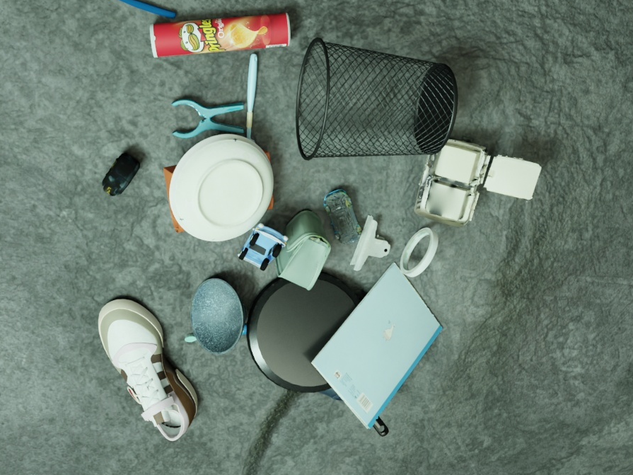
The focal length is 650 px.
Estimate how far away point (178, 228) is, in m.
1.06
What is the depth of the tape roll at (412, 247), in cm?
115.7
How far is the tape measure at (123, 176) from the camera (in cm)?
108.0
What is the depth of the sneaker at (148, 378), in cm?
119.4
